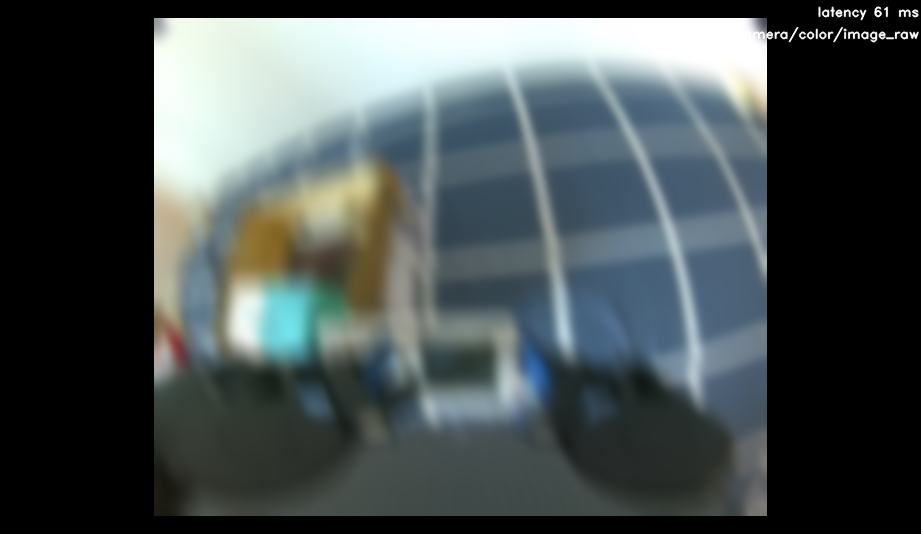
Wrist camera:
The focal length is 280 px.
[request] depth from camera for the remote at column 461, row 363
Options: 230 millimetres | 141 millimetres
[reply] 141 millimetres
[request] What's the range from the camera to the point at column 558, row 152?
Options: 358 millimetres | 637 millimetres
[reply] 358 millimetres
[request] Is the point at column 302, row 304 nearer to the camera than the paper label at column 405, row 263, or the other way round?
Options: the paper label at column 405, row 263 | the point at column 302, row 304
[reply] the point at column 302, row 304
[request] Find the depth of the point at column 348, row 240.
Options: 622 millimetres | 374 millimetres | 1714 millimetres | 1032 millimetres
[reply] 374 millimetres
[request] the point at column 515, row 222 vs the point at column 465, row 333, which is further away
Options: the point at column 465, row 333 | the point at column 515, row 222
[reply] the point at column 515, row 222
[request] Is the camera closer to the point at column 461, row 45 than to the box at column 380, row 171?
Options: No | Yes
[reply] No
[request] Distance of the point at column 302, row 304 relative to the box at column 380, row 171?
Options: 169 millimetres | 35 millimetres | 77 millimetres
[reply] 169 millimetres
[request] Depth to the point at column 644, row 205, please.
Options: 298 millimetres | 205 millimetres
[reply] 298 millimetres
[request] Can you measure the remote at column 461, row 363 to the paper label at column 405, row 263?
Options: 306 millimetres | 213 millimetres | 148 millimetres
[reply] 213 millimetres
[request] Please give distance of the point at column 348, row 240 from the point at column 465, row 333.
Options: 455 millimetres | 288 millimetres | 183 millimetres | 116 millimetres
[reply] 288 millimetres
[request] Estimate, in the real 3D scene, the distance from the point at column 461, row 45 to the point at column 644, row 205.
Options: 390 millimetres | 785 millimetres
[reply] 390 millimetres
